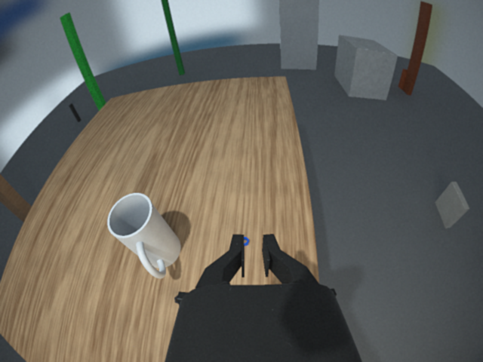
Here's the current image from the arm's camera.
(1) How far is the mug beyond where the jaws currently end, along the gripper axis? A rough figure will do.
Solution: 72 millimetres
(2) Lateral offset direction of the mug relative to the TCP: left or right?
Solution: Left
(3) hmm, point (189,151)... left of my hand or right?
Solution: Left
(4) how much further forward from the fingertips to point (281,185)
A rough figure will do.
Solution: 233 millimetres
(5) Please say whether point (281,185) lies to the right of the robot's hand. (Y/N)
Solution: Y
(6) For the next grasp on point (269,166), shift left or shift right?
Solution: Right
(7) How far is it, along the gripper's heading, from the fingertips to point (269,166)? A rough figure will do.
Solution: 279 millimetres
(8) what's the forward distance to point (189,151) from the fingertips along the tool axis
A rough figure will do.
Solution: 342 millimetres
